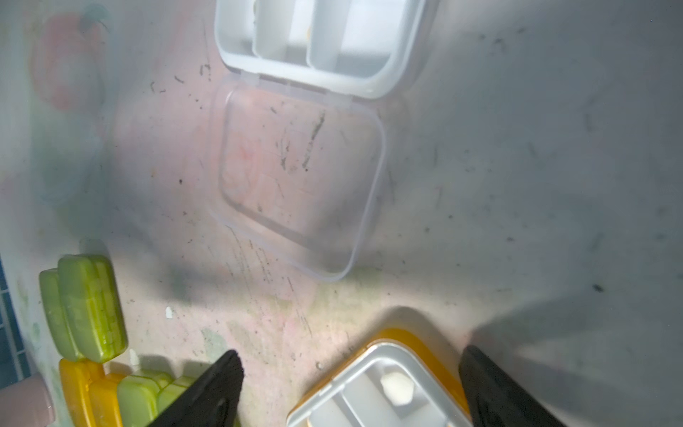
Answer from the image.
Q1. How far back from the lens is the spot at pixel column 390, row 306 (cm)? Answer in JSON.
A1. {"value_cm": 11.0}

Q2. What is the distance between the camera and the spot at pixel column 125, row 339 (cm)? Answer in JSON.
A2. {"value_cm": 24.1}

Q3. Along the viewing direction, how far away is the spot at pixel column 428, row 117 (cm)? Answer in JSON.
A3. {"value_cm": 9.2}

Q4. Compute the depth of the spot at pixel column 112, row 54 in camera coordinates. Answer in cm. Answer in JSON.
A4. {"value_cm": 18.4}

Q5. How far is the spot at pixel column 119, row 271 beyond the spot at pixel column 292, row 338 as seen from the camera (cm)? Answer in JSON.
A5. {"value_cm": 8.9}

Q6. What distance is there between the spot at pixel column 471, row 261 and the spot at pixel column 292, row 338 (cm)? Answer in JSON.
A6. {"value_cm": 10.4}

